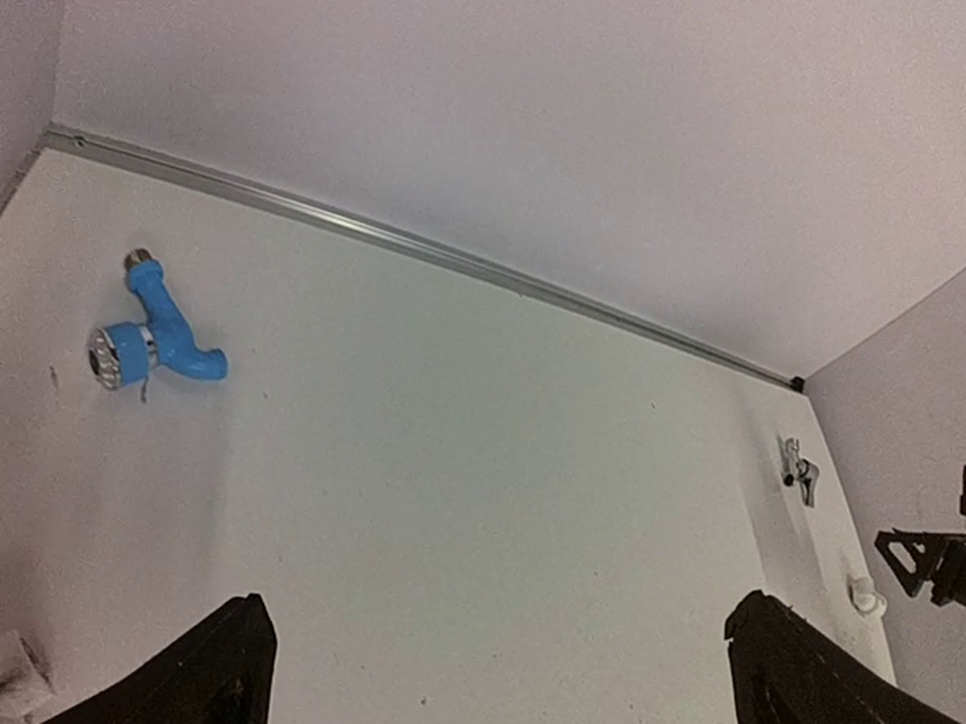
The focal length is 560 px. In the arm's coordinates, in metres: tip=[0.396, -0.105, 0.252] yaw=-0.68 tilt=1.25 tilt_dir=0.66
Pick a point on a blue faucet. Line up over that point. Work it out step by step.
Blue faucet: at (124, 351)
Going straight down, the gripper lands at: (257, 693)
Error right in the image: about -0.131 m
Error up in the image: about 0.155 m
Image right, in the arm's axes = (cos(yaw), sin(yaw)) = (cos(-0.68), sin(-0.68)) = (0.778, -0.629)
Image up, in the arm's axes = (-sin(yaw), cos(yaw)) = (0.629, 0.778)
Move = error right * image right + error up * image up = -0.131 * (0.778, -0.629) + 0.155 * (0.629, 0.778) = (-0.004, 0.203) m
New position = tip + move = (0.396, -0.105) + (-0.004, 0.203) = (0.392, 0.098) m
Length of the move = sqrt((-0.004)^2 + 0.203^2) = 0.203 m
Lined up to begin with (within 0.02 m)? 0.203 >= 0.02, so no
